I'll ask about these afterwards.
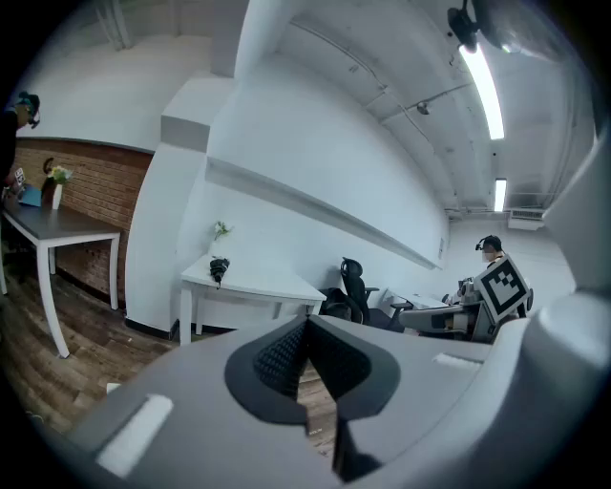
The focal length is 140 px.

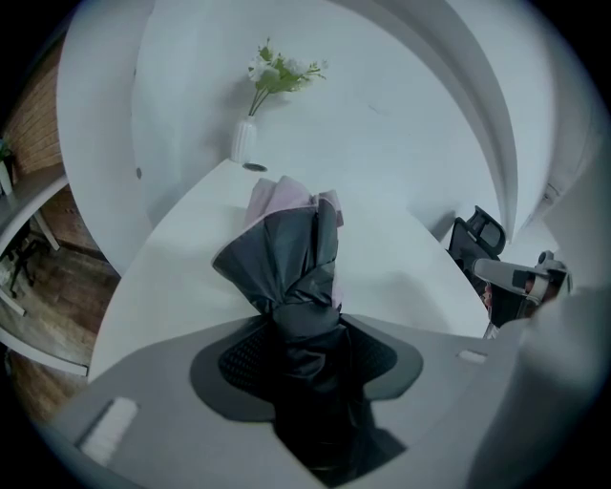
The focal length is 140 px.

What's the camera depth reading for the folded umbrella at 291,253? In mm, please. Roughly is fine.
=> 103 millimeters.
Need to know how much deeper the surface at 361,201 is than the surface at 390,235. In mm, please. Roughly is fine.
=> 98 millimeters.
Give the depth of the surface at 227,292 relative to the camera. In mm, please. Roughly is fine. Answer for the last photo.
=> 115 millimeters.
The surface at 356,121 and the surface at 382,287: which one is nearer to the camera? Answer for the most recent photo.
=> The surface at 382,287.
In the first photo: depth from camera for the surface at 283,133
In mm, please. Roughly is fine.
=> 1074 millimeters.
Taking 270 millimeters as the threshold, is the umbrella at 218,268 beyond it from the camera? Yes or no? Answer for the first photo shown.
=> Yes.
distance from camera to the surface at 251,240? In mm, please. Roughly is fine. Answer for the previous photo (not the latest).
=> 1195 millimeters.
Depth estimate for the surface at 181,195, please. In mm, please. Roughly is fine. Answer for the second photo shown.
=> 419 millimeters.
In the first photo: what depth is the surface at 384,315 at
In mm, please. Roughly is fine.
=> 1689 millimeters.
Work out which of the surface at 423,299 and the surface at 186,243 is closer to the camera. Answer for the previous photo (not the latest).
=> The surface at 186,243.
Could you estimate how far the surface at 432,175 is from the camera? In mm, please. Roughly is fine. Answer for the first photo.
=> 2194 millimeters.
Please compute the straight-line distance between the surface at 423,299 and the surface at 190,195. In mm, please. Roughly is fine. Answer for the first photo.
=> 2844 millimeters.
